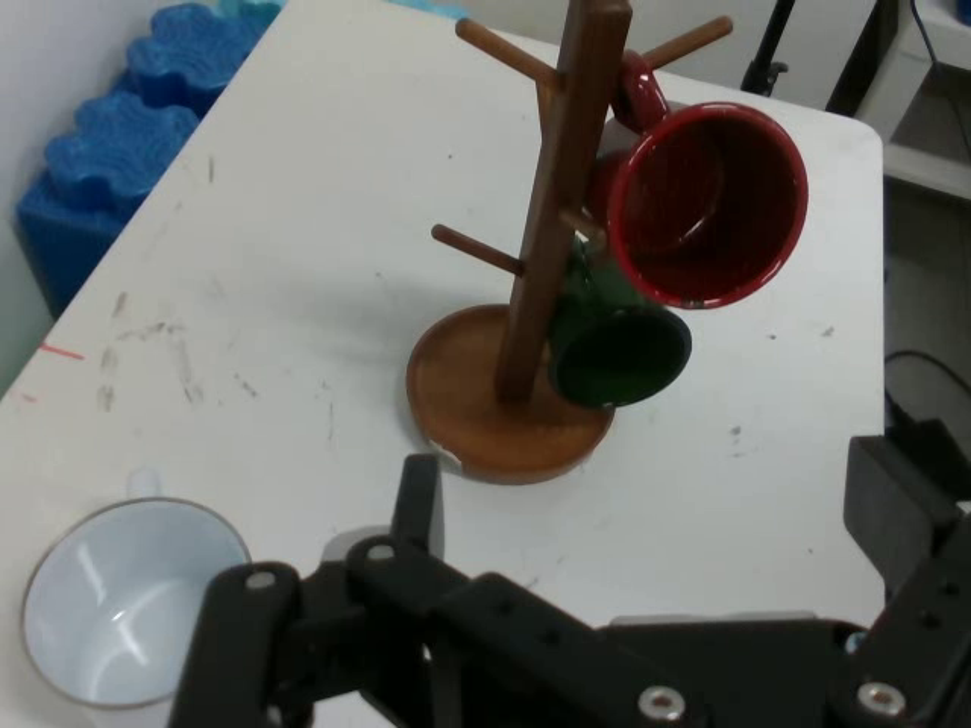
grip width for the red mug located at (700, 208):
4 in
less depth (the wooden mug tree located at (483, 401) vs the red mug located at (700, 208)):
the red mug
